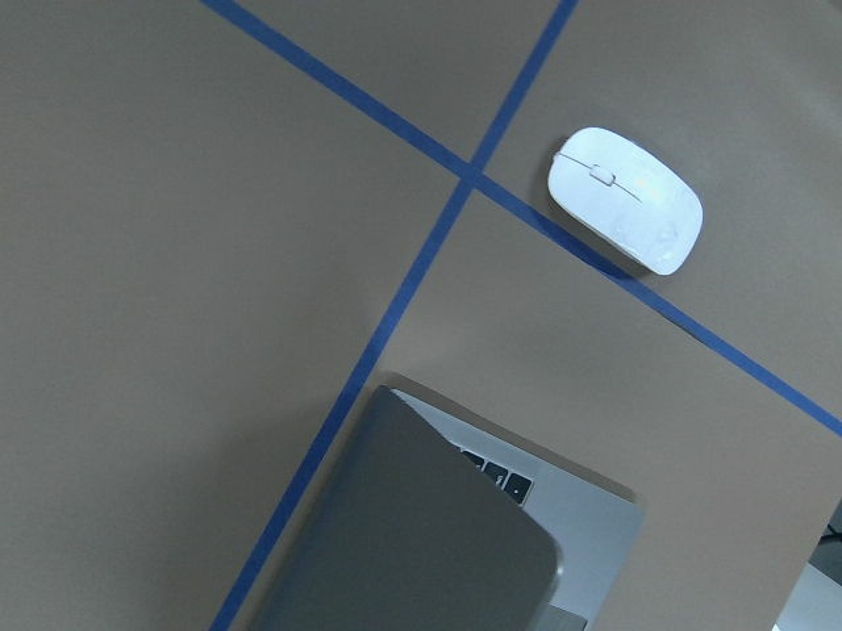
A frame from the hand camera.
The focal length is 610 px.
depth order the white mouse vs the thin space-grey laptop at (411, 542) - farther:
the white mouse
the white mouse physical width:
5.8 centimeters
